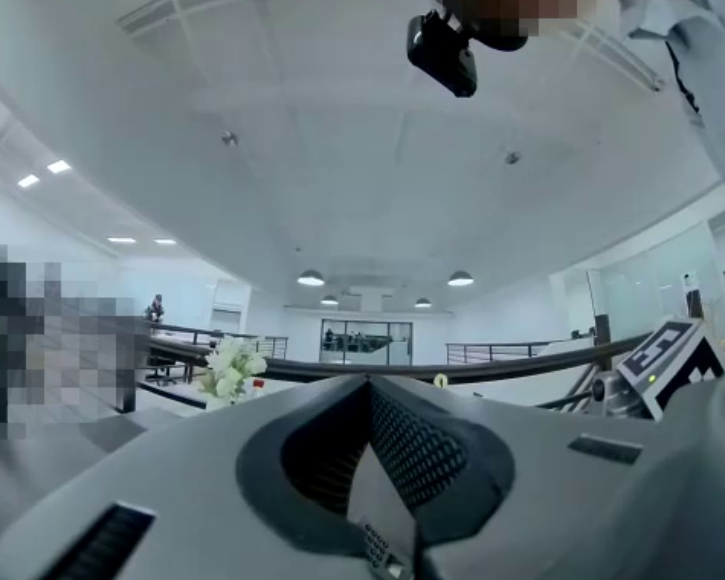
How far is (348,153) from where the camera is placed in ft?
9.525

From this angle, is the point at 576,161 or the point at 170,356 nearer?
the point at 170,356

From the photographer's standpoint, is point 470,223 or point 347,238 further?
point 347,238

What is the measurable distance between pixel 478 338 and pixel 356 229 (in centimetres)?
451.2

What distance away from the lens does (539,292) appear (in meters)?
4.125

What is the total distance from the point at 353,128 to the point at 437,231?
9.737 ft

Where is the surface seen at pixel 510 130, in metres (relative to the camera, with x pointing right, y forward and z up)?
(1.899, 2.201, 1.997)

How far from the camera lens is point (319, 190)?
3.700 m

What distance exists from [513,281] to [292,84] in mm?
5237

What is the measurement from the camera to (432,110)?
212.9cm

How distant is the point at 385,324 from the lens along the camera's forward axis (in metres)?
6.778

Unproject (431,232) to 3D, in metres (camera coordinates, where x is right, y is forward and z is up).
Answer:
(1.505, 4.801, 1.238)

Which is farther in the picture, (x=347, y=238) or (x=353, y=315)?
(x=353, y=315)

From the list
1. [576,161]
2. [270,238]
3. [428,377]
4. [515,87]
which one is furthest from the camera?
[270,238]

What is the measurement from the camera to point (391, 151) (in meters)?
2.830

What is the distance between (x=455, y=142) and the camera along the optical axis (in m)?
2.554

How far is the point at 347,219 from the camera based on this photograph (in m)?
4.502

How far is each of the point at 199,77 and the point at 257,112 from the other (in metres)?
0.809

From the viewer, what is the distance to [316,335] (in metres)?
6.657

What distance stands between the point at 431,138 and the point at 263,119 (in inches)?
85.99

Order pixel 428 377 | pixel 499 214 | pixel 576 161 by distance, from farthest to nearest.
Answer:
pixel 499 214 → pixel 576 161 → pixel 428 377

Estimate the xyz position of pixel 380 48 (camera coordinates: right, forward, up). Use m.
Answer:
(0.151, 1.469, 2.241)

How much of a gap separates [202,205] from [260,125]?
143.6cm
